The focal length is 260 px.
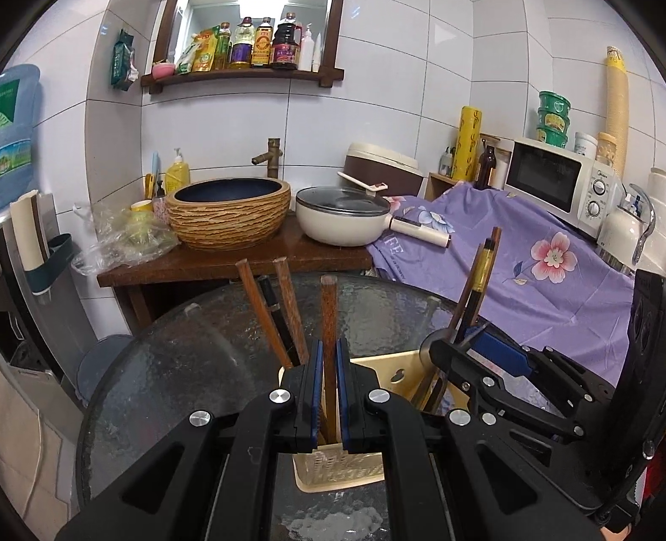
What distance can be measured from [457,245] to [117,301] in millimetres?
1052

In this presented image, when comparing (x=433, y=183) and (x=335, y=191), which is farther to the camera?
(x=433, y=183)

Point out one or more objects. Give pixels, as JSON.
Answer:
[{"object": "round glass table", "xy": [170, 375]}, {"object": "single wooden chopstick", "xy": [328, 316]}]

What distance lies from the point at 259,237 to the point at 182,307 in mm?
302

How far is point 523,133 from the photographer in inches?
29.88

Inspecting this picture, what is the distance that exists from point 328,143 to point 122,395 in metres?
1.04

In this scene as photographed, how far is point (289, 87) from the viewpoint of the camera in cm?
80.9

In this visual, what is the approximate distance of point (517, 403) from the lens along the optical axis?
85 mm

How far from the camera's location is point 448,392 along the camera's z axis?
0.19 metres

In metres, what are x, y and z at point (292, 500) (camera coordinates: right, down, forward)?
(-0.042, 0.244, 0.193)

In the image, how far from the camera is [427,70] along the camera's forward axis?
883 millimetres

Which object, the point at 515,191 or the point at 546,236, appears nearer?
the point at 546,236

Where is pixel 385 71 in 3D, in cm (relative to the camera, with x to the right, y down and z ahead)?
(22.6, -85.3, 85.7)

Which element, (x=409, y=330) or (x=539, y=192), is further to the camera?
(x=539, y=192)

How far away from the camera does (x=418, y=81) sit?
2.976 feet

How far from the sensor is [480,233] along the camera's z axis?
80.3cm

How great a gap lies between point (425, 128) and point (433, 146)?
0.10 meters

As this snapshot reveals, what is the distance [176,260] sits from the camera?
602 millimetres
